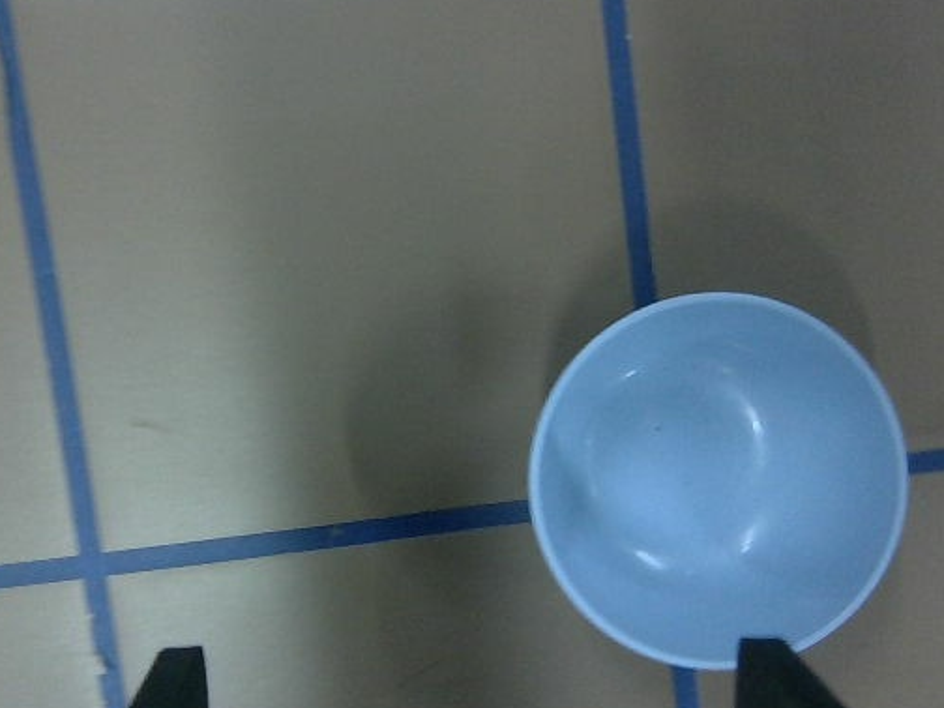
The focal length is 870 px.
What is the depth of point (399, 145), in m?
0.35
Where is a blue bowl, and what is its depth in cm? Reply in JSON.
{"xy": [720, 476], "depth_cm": 35.5}
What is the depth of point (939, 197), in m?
0.36
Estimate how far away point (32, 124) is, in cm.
34.6
